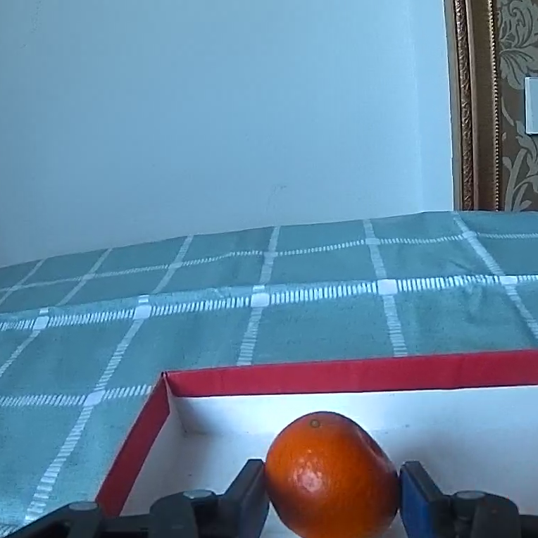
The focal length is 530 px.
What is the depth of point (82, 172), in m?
0.633
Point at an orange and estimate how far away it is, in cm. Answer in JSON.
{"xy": [332, 480], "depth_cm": 13.1}
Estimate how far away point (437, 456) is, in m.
0.214
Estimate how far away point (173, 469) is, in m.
0.219
